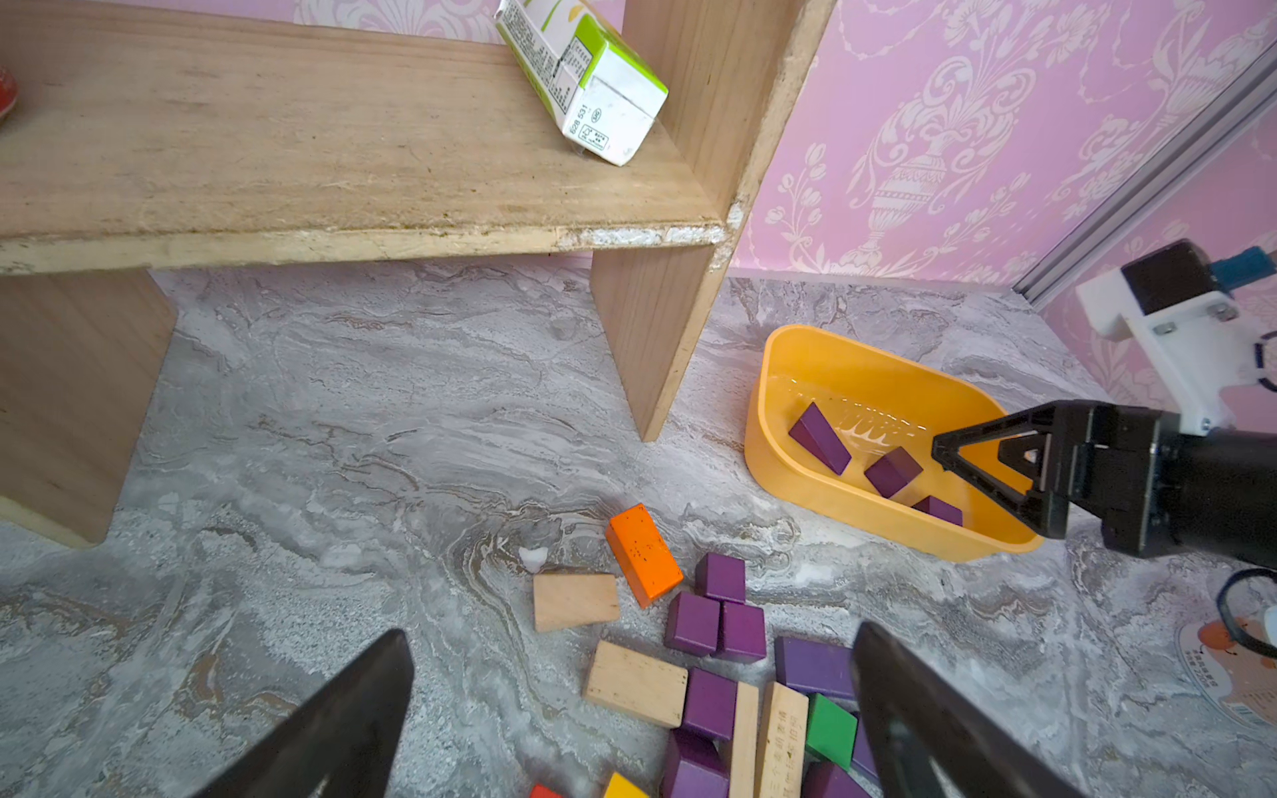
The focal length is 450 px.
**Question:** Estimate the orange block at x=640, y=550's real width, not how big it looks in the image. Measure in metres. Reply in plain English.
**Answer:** Roughly 0.035 m.

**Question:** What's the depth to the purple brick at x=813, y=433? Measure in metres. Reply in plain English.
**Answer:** Around 0.422 m.

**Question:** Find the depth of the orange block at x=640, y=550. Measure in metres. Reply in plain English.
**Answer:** Maybe 0.322 m.

